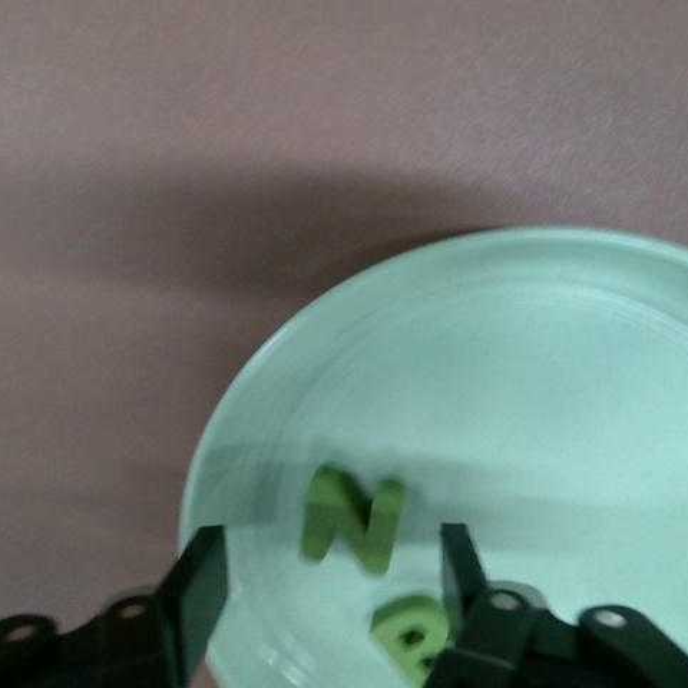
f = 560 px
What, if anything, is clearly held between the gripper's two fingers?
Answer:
Nothing clearly held
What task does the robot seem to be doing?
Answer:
Picking or placing toy letters
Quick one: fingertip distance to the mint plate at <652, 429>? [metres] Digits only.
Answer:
0.101
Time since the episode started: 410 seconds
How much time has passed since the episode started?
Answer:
410 seconds
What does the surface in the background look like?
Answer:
A plain brownish-pink surface
